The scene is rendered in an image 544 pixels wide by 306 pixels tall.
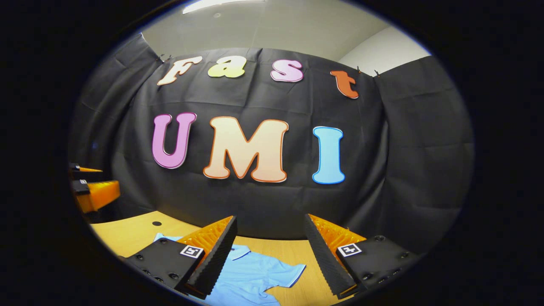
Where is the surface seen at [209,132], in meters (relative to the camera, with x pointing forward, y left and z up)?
(0.571, 0.289, 0.126)

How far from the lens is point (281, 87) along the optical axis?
2.245 ft

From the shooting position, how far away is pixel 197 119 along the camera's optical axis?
55.7 cm

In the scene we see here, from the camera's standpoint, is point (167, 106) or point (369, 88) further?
point (369, 88)

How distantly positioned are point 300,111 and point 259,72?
15.21 inches

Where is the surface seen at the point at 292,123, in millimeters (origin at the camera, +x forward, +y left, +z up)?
(628, -97, 177)

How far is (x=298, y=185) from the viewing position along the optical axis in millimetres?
564

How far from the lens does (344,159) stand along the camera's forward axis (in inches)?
23.83

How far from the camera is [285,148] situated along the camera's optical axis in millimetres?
594

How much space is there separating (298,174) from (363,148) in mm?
424

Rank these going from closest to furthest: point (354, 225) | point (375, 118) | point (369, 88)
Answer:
point (354, 225), point (375, 118), point (369, 88)

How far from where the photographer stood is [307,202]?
556mm

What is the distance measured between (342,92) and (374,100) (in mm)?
346

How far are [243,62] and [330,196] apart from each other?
3.278 ft

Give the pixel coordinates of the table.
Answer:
[123, 236]

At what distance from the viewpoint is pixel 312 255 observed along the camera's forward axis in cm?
40.5

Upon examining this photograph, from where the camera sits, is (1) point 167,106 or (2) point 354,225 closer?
(1) point 167,106

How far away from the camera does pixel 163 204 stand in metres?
0.497
